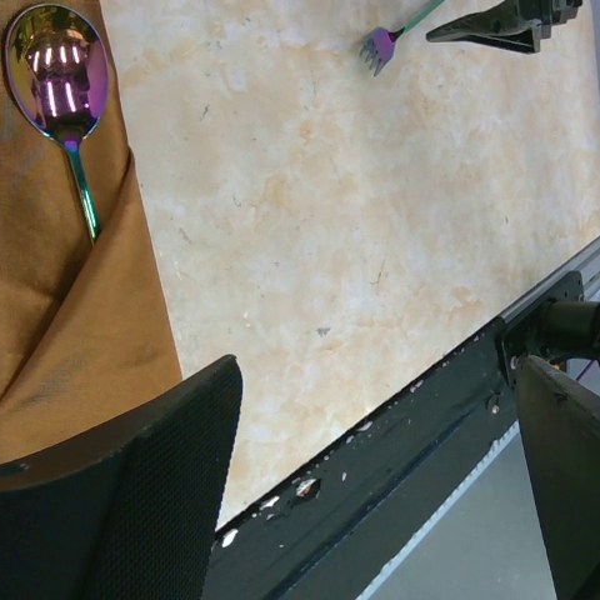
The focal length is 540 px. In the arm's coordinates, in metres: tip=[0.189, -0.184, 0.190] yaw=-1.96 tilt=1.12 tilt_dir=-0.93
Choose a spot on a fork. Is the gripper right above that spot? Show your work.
Fork: pixel (379, 49)
Spot straight below the gripper: (134, 341)
Gap right in the picture ≈ 0.177 m
Gap up in the picture ≈ 0.206 m
Picture right, in the arm's axes = (cos(yaw), sin(yaw)) = (cos(-1.96), sin(-1.96)) = (-0.379, -0.925)
Picture up, in the arm's axes = (-sin(yaw), cos(yaw)) = (0.925, -0.379)
Move = gap right × picture right + gap up × picture up = 0.177 × (-0.379, -0.925) + 0.206 × (0.925, -0.379) = (0.123, -0.242) m
Goal = tip + move = (0.189, -0.184) + (0.123, -0.242) = (0.312, -0.426) m
Distance to move = √(0.123² + (-0.242)²) = 0.271 m
Lined up (within 0.02 m)? 0.271 ≥ 0.02, so no
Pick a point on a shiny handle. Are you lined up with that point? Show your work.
Shiny handle: pixel (70, 146)
Spot straight below the gripper: (134, 341)
Gap right in the picture ≈ -0.030 m
Gap up in the picture ≈ 0.088 m
Picture right, in the arm's axes = (cos(yaw), sin(yaw)) = (cos(-1.96), sin(-1.96)) = (-0.379, -0.925)
Picture up, in the arm's axes = (-sin(yaw), cos(yaw)) = (0.925, -0.379)
Move = gap right × picture right + gap up × picture up = -0.030 × (-0.379, -0.925) + 0.088 × (0.925, -0.379) = (0.093, -0.006) m
Goal = tip + move = (0.189, -0.184) + (0.093, -0.006) = (0.282, -0.190) m
Distance to move = √(0.093² + (-0.006)²) = 0.093 m
Lined up (within 0.02 m)? 0.093 ≥ 0.02, so no
